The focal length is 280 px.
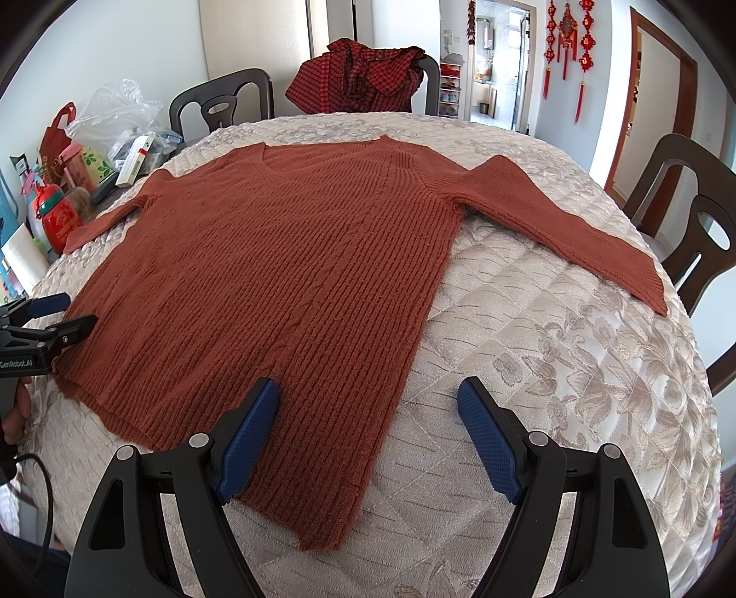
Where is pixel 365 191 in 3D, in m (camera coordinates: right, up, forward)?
(-0.001, 0.100, 0.227)

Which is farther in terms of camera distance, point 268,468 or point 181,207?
point 181,207

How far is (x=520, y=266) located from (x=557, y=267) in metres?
0.03

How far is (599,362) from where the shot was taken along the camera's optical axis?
0.393ft

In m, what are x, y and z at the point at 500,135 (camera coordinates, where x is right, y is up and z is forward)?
(0.256, 0.334, 0.423)

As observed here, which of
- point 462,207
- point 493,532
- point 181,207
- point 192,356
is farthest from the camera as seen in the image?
point 181,207

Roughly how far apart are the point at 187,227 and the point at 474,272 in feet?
0.79

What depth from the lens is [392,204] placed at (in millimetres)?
206

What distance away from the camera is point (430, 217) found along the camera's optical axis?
193mm

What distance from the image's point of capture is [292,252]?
0.17 m

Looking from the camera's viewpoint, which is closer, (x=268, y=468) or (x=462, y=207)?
(x=268, y=468)

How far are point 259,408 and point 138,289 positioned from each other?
0.525 ft

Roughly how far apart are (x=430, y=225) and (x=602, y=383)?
0.15 meters

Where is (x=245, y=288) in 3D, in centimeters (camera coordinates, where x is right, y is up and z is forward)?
(-7.0, 1.2, 15.5)

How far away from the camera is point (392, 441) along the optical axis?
0.347 feet

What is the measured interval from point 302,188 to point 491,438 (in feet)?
0.80

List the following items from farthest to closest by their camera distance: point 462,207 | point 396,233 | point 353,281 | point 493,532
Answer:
point 462,207 → point 396,233 → point 353,281 → point 493,532

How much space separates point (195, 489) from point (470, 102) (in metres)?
3.58

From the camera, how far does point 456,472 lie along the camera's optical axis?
9.5cm

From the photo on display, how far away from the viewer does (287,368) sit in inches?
4.82

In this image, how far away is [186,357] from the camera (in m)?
0.12

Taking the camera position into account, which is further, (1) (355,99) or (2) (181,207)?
(1) (355,99)

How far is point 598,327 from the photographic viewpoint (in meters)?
0.14
